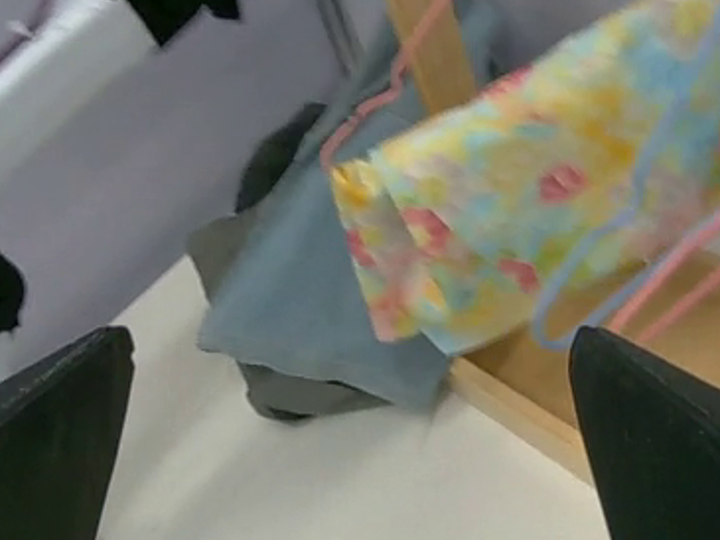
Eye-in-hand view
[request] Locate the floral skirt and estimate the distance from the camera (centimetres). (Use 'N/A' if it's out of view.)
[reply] column 628, row 174, 51 centimeters
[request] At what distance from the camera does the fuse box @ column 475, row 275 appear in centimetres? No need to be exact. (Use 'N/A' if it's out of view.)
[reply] N/A
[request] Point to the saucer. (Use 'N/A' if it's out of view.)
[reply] N/A
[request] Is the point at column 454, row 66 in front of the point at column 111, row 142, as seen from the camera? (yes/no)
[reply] yes
